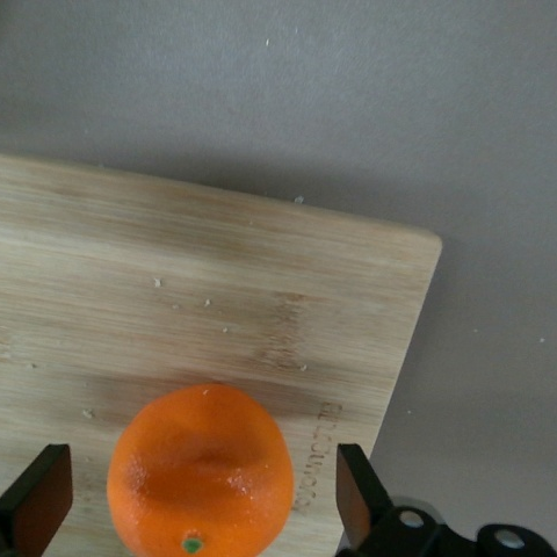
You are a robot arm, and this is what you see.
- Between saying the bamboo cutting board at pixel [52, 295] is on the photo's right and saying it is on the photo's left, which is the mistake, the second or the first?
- The first.
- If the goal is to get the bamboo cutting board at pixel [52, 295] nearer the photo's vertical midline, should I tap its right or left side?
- Left.
